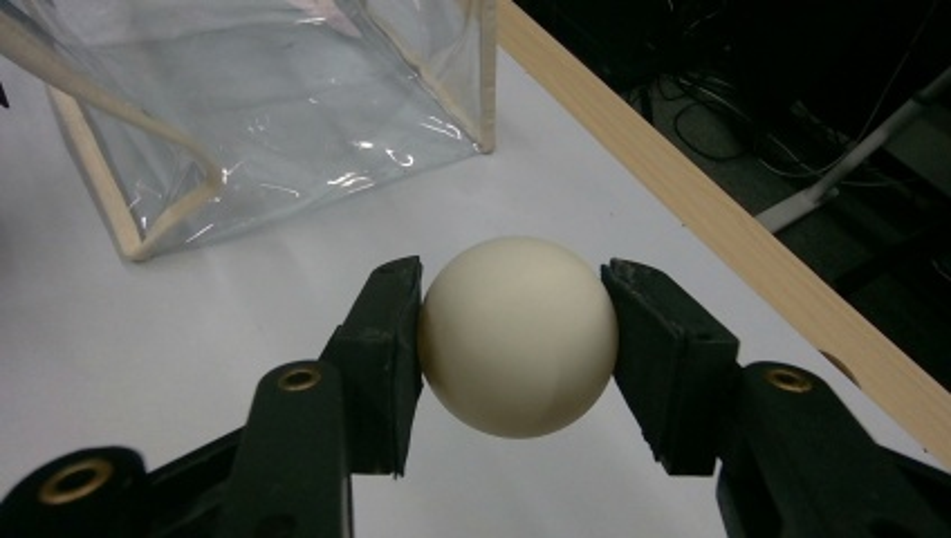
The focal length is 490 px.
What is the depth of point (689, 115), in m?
1.554
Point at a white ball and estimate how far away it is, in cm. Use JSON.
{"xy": [523, 379], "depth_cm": 7.9}
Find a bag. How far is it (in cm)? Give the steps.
Pixel: (245, 106)
Endpoints: (63, 130), (492, 130)
Size in the image = 492 - 63 = 429 px
Actual size ~ 27.6 cm
Depth = focal length * actual size / size in the image = 490 * 27.6 / 429 = 31.5 cm
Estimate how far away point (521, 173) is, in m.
0.365
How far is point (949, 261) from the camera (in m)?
0.785
